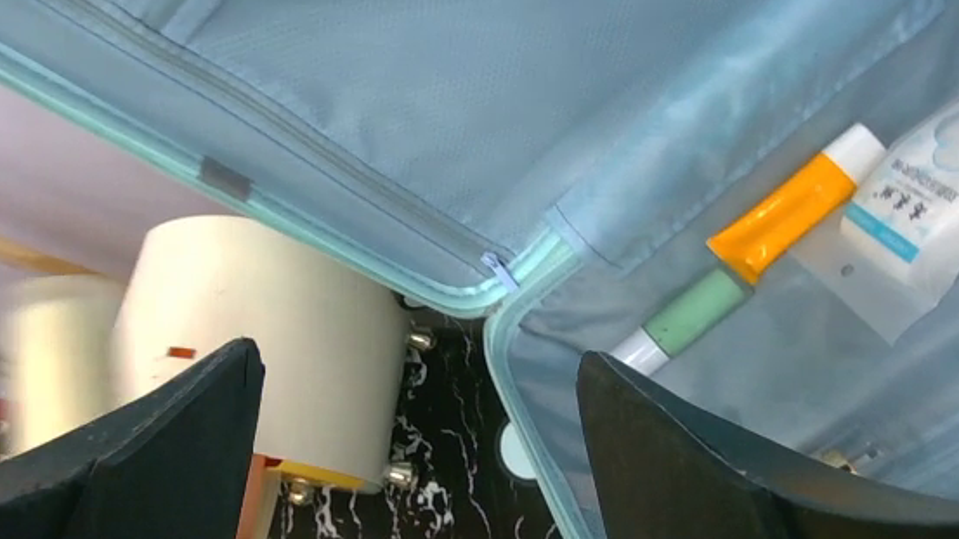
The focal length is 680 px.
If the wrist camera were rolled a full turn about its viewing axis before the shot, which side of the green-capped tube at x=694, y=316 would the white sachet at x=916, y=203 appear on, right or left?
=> right
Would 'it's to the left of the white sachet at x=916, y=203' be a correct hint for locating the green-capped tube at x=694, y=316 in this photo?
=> yes
